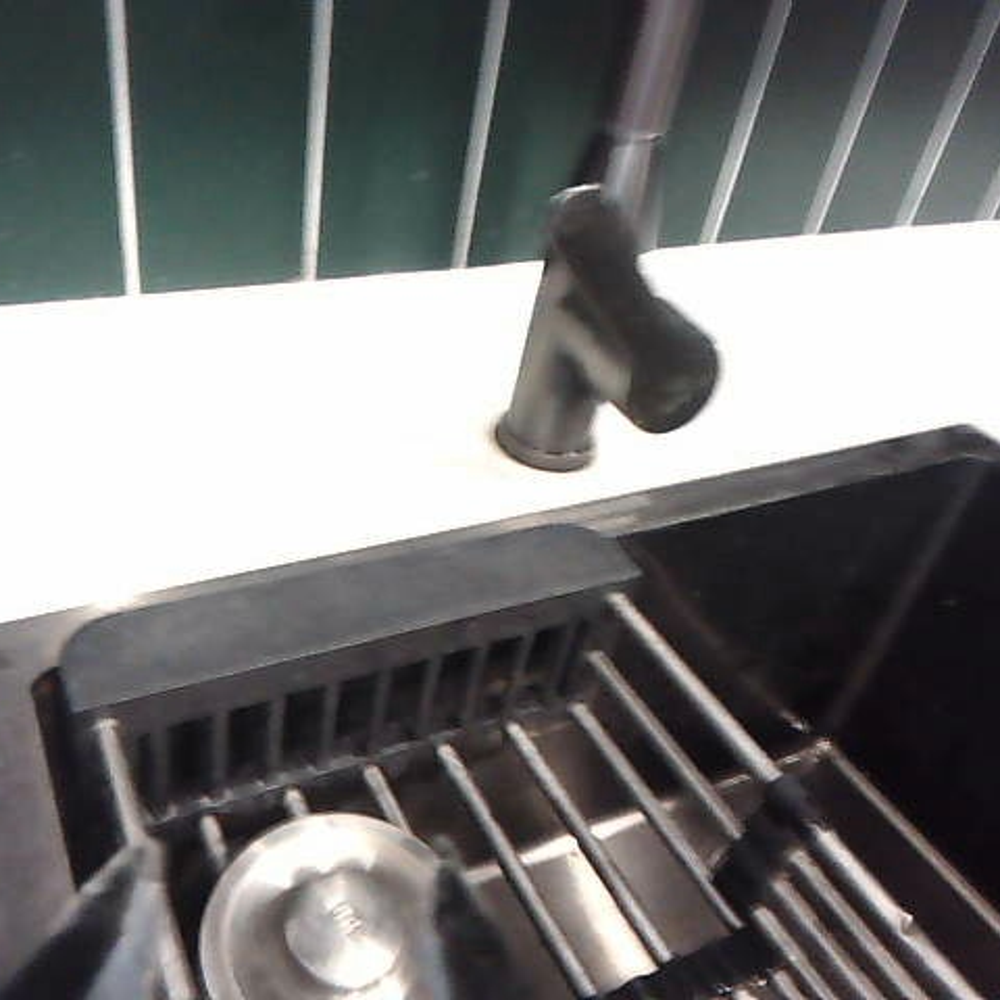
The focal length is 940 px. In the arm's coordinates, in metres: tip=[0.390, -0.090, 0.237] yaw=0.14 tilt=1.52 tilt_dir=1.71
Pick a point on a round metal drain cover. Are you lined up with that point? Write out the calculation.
Round metal drain cover: pixel (326, 917)
Going straight down, the gripper lands: below the image
Offset right in the image ≈ -0.001 m
Offset up in the image ≈ 0.118 m
Image right, in the arm's axes = (cos(yaw), sin(yaw)) = (cos(0.14), sin(0.14)) = (0.990, 0.140)
Image up, in the arm's axes = (-sin(yaw), cos(yaw)) = (-0.140, 0.990)
Move = offset right × image right + offset up × image up = -0.001 × (0.990, 0.140) + 0.118 × (-0.140, 0.990) = (-0.018, 0.117) m
Target = tip + move = (0.390, -0.090) + (-0.018, 0.117) = (0.372, 0.027) m
Length of the move = √((-0.018)² + 0.117²) = 0.118 m
Lined up (within 0.02 m)? 0.118 ≥ 0.02, so no
